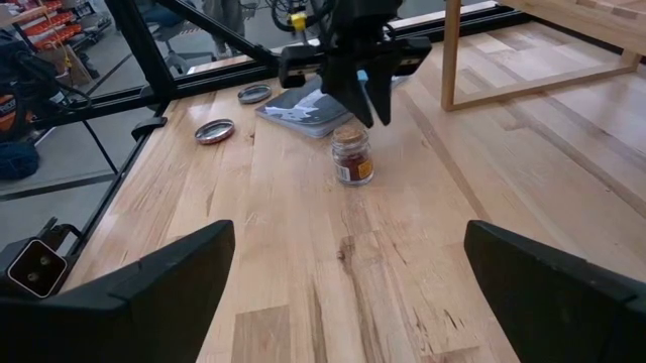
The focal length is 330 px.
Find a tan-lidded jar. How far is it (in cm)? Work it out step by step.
Position in the image: (350, 145)
Opposite edges: (346, 124), (356, 185)
Apparent size = √((356 - 346)² + (185 - 124)²) = 62 px
Actual size ≈ 6.5 cm
Distance from the camera = focal length × actual size / apparent size = 330 × 6.5 / 62 = 34.6 cm
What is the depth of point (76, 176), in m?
2.01
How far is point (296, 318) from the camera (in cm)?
25.2
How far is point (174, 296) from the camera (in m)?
0.07
